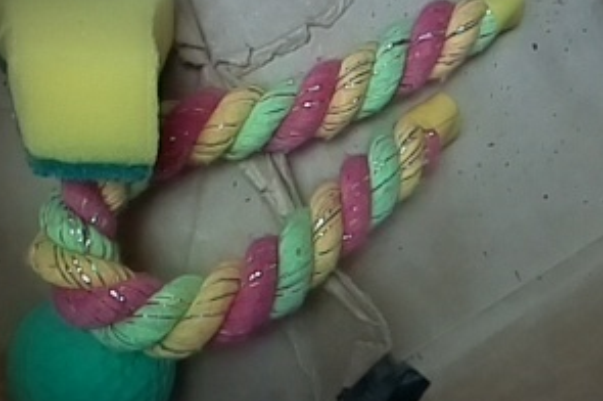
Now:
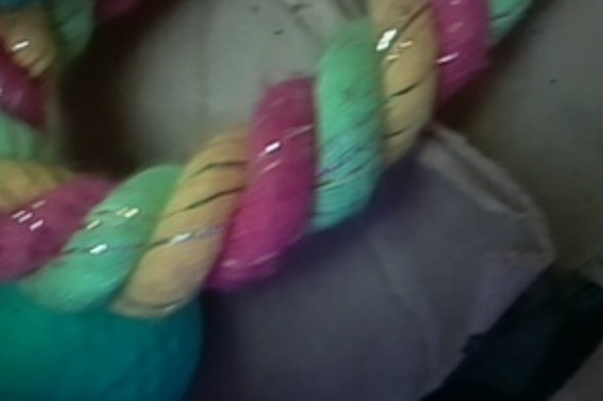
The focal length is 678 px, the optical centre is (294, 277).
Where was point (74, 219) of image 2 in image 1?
[143, 299]
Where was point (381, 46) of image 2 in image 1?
[316, 227]
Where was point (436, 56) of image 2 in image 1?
[342, 235]
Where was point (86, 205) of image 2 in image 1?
[150, 292]
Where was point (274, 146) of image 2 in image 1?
[258, 273]
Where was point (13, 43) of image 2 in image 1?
[106, 191]
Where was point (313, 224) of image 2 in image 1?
[270, 316]
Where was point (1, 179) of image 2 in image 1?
[99, 270]
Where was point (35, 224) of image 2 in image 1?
[121, 298]
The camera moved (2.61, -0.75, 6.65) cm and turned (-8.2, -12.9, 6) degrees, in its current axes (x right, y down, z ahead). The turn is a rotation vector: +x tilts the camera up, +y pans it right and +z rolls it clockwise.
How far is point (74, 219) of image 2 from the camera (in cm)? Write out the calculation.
Same point in image 1: (143, 299)
Lens distortion: small
Without the rotation = (143, 299) rotated by (8.2, 12.9, -6) degrees = (296, 210)
Shift in x = 296 - 74 = 222 px
Pixels from centre = 296 - 294 = 2 px
Depth = (focal length * move right - pixels from centre * move ahead) / shift = (678 * 2.61 - 2 * 6.65) / 222 = (1769.58 - 13.3) / 222 = 1756.28 / 222 = 7.9 cm
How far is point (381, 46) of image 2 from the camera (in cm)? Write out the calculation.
Same point in image 1: (316, 227)
Lens distortion: small
Without the rotation = (316, 227) rotated by (8.2, 12.9, -6) degrees = (464, 114)
Shift in x = 464 - 381 = 83 px
Pixels from centre = 464 - 294 = 170 px
Depth = (focal length * move right - pixels from centre * move ahead) / shift = (678 * 2.61 - 170 * 6.65) / 83 = (1769.58 - 1130.5) / 83 = 639.08 / 83 = 7.7 cm
